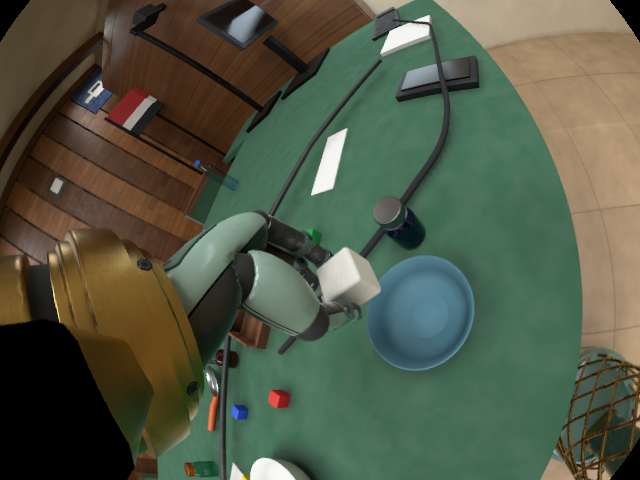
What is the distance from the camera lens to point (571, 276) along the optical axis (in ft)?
0.425

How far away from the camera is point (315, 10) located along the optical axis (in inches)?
39.48

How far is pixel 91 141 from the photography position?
5.600ft

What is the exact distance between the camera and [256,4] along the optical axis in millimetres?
964

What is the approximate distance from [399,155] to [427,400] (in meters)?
0.389

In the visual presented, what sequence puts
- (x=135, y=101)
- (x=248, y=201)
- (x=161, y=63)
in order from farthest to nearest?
(x=135, y=101) > (x=161, y=63) > (x=248, y=201)

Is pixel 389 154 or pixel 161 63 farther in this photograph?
pixel 161 63

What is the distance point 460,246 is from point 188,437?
104.7 cm

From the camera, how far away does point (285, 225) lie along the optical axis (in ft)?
0.433

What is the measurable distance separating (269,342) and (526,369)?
0.437 m

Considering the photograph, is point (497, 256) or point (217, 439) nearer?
point (497, 256)

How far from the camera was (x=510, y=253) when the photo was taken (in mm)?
195

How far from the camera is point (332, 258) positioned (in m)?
0.143

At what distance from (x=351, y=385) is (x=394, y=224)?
0.741ft

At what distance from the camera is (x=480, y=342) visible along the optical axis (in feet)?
0.606

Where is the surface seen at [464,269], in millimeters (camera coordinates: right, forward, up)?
(173, 233, -35)

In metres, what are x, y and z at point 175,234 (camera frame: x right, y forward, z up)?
(-1.953, 2.638, 0.074)

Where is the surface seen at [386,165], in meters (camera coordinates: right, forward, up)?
(0.124, 0.396, 0.139)

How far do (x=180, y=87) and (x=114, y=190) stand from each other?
60.83 inches

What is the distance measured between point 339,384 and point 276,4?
2.043 metres

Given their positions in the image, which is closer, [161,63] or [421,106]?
[421,106]

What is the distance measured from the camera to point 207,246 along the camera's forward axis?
0.071 meters

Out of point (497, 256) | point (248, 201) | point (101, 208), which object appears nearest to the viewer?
point (497, 256)
